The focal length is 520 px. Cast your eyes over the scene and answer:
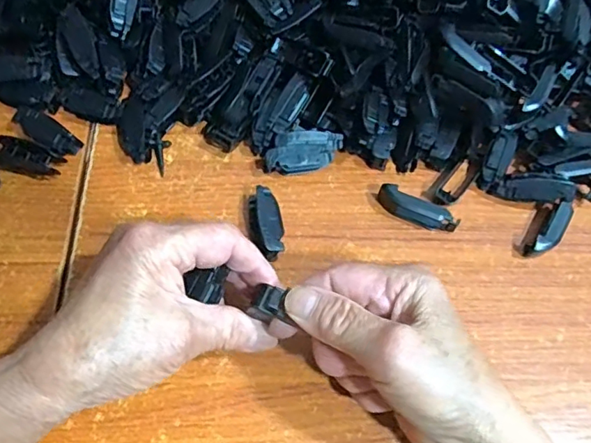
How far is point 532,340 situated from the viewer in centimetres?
33.1

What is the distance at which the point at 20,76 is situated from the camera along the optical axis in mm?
358

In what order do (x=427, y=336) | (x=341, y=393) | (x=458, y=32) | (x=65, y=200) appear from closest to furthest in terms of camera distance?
(x=427, y=336), (x=341, y=393), (x=65, y=200), (x=458, y=32)

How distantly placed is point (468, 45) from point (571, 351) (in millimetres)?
217

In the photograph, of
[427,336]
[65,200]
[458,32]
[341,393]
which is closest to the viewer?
[427,336]

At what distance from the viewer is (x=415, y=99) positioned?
1.219ft

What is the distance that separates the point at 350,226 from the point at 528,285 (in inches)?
4.79

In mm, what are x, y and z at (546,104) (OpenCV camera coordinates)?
(188, -88, 400)

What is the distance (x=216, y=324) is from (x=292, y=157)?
13.8 centimetres

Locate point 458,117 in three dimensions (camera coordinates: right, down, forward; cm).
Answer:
(11.7, -7.4, 37.9)

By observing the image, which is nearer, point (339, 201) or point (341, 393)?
point (341, 393)

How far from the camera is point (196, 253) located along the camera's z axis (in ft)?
0.865

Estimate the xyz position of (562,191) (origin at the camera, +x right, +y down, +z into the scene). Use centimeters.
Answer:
(18.2, -2.1, 36.4)

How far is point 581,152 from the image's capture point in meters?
0.389

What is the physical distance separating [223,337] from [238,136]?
0.152 meters

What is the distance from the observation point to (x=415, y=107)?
14.69 inches

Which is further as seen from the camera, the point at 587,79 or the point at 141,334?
the point at 587,79

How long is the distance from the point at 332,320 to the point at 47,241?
0.199m

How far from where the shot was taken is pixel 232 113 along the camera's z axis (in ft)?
1.177

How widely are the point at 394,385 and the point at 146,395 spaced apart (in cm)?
14.4

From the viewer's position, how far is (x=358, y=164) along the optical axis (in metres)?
0.383

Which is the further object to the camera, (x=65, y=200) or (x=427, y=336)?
(x=65, y=200)

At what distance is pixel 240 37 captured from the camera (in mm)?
388
